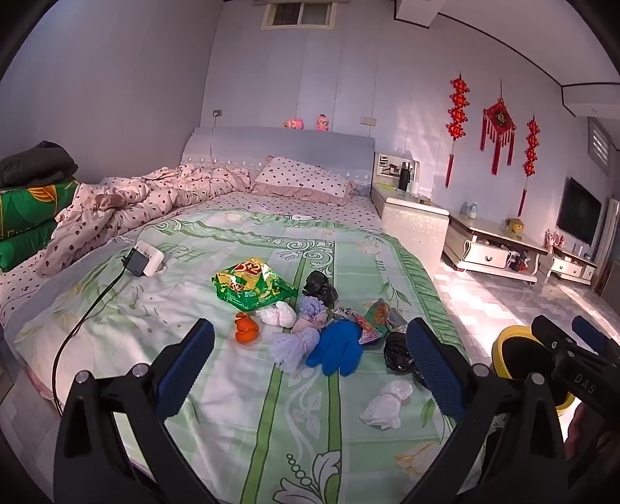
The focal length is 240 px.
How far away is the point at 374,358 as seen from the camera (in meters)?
0.37

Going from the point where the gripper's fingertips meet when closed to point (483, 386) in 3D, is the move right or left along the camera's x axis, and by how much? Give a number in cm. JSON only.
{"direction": "right", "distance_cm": 5.4}

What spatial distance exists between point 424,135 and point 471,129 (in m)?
0.64

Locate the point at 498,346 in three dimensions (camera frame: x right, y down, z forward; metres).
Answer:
(0.381, 0.191, 0.345)

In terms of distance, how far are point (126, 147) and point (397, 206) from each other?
7.093 ft

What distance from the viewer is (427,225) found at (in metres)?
1.38

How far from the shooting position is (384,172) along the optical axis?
215.0cm

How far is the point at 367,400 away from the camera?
28.4 cm

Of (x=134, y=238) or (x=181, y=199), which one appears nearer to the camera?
(x=134, y=238)

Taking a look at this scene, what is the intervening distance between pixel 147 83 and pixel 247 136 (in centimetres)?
121.7

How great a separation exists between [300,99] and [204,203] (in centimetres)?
165.0

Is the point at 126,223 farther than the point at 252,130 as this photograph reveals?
No

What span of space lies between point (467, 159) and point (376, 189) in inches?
56.04

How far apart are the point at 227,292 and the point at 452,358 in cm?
46.3

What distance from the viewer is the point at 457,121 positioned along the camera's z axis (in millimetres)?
2004

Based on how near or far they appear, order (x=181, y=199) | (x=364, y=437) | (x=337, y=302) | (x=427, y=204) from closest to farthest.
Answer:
(x=364, y=437)
(x=337, y=302)
(x=181, y=199)
(x=427, y=204)

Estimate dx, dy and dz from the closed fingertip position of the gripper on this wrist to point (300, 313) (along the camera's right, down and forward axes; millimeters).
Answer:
(-22, 88, 335)

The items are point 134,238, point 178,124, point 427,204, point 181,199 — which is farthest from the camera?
point 178,124

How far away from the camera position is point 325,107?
7.215 ft

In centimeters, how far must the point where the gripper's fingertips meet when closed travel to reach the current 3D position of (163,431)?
9.9

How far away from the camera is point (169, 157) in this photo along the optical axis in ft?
6.65

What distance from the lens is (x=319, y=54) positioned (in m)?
1.95

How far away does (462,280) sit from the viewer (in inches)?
72.23

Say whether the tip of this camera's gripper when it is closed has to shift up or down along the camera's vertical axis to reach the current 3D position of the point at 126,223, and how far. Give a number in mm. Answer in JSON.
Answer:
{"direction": "up", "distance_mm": 164}

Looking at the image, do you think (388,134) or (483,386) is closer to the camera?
(483,386)

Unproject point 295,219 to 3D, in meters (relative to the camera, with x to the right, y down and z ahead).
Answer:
(-0.086, -0.173, 1.270)

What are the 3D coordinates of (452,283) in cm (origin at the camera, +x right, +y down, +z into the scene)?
(119.3, 27.0, 174.9)
